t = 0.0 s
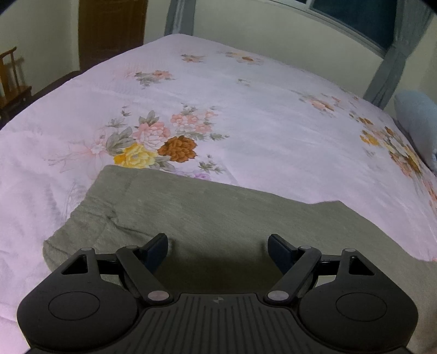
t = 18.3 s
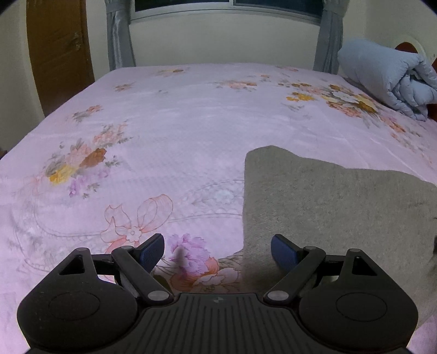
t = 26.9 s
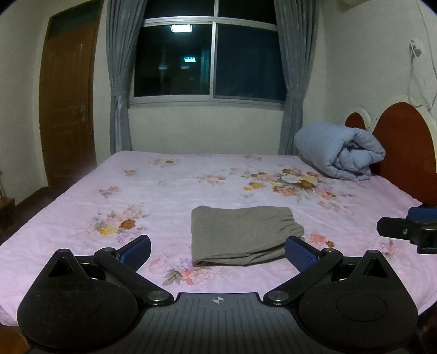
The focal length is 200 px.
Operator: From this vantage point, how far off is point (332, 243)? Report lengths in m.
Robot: The depth is 0.571m.
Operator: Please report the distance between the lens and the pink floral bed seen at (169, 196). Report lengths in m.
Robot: About 0.873m from the camera.
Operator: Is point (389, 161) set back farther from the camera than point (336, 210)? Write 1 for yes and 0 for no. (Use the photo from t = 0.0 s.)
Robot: 1
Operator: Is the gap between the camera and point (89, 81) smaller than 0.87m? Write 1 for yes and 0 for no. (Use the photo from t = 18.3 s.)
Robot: 0
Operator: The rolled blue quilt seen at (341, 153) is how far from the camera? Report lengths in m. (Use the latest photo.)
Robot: Roughly 1.061m from the viewpoint.
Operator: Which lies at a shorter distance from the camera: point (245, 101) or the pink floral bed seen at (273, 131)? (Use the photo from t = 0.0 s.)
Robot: Looks like the pink floral bed seen at (273, 131).
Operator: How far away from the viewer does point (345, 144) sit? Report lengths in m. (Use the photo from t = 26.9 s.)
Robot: Approximately 1.032m.
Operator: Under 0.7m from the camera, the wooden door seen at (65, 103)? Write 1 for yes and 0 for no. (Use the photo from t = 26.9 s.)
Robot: 0
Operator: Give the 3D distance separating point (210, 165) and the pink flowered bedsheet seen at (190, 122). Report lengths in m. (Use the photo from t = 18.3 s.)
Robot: About 0.174m.
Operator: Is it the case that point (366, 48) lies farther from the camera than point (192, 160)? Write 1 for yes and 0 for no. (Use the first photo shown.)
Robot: 1
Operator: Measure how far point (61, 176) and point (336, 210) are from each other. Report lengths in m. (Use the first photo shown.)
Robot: ~0.391m
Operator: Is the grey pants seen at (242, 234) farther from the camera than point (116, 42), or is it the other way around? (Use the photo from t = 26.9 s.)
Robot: It's point (116, 42).
